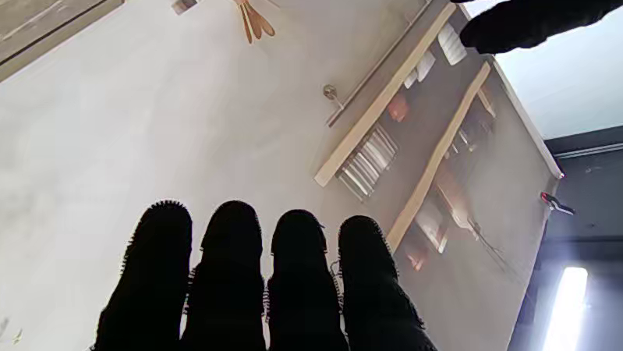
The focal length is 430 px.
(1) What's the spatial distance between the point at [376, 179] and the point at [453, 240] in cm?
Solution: 28.0
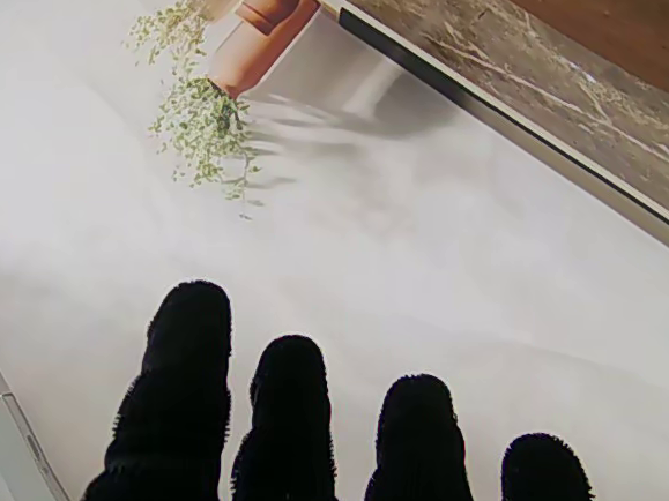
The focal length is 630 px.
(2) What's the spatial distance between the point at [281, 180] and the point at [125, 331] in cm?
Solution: 27.5
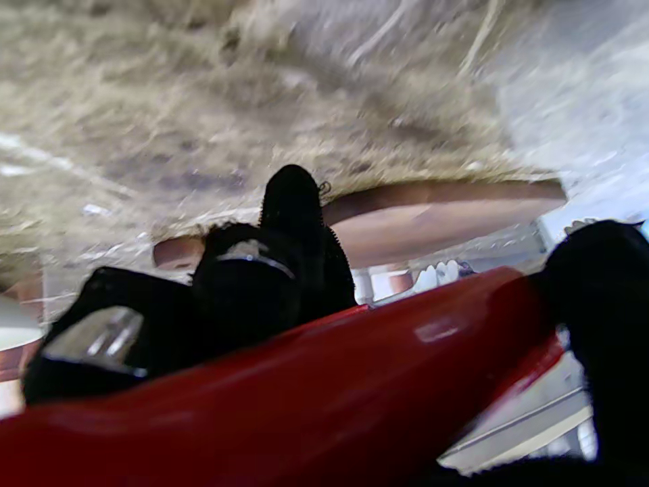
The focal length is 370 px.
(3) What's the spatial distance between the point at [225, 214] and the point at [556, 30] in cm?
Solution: 16.2
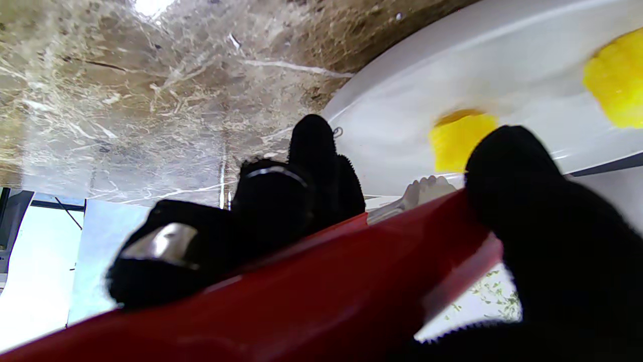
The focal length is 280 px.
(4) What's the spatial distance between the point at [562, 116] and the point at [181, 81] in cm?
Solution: 26.8
